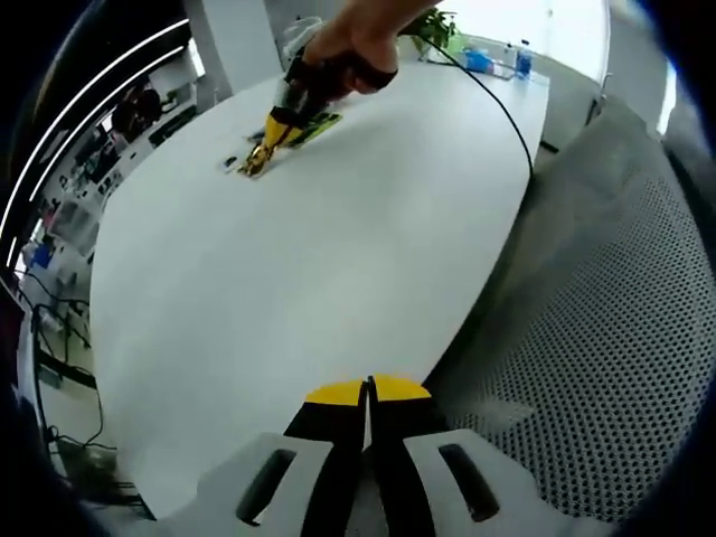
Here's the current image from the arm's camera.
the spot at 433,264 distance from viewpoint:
0.177 m
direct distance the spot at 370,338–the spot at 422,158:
0.213 m
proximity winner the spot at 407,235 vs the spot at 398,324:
the spot at 398,324
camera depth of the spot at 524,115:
0.333 m
